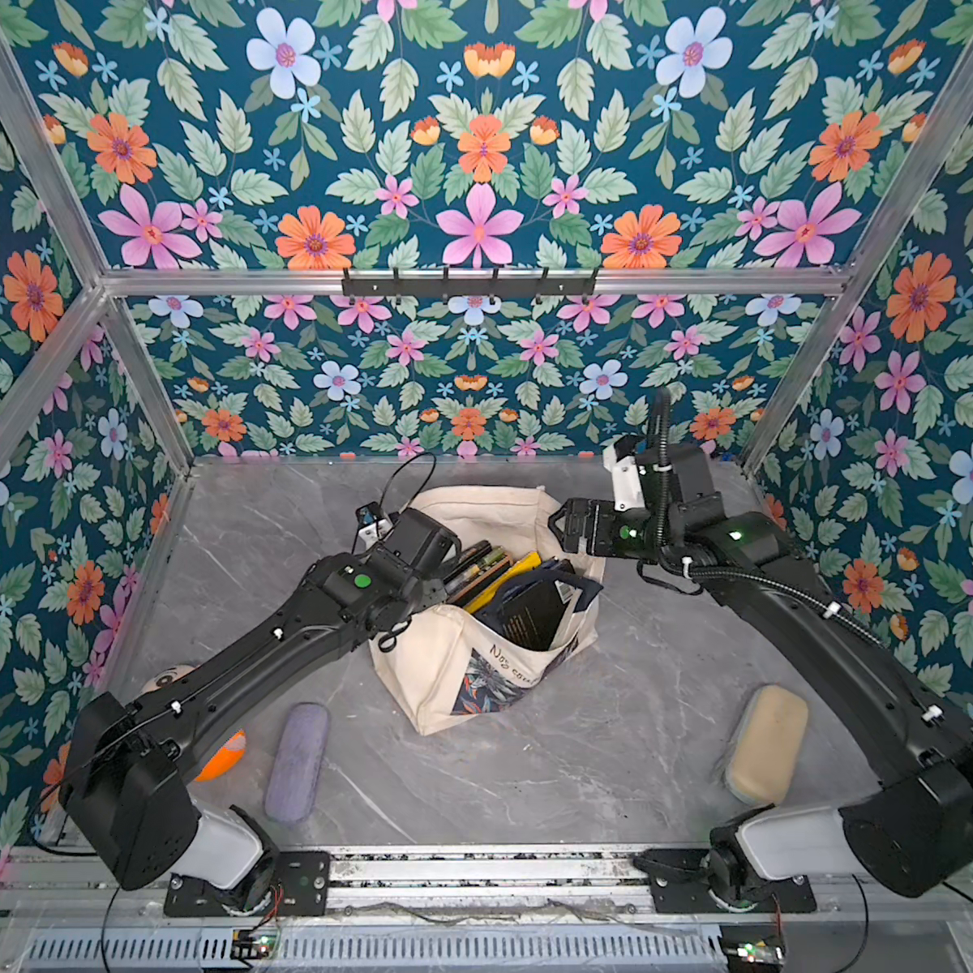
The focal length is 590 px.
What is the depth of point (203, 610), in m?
1.011
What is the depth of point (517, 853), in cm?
78.2
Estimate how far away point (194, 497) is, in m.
1.188
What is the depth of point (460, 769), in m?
0.850
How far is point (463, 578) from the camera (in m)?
0.897
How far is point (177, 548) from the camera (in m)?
1.102
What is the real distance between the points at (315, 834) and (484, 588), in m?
0.405
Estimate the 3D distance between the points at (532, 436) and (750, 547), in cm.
72.1
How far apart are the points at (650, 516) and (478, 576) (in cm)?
31.5
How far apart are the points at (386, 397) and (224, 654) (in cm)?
74.8
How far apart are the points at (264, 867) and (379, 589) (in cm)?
36.5
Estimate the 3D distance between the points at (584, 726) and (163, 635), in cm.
69.1
